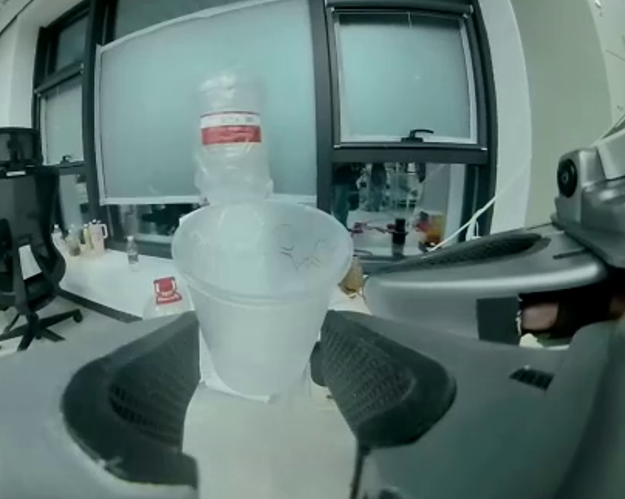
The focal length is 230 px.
Figure out whether pixel (170, 96) or pixel (243, 155) is nearer the camera.
Answer: pixel (243, 155)
From the camera, how far is pixel (336, 170)? Report lengths in cm. Number only.
Answer: 126.4
Checking: how far is pixel (170, 96) from pixel (88, 195)? Report lengths in cm. Number only.
Answer: 98.6
Depth reading at pixel (365, 145)? Report lengths in cm. Number only.
Answer: 111.2
the depth at pixel (75, 198)? Report lengths in cm. Number only.
Answer: 139.9
Please compare pixel (88, 195) and pixel (105, 247) and say which is nearer to the camera.
Answer: pixel (88, 195)
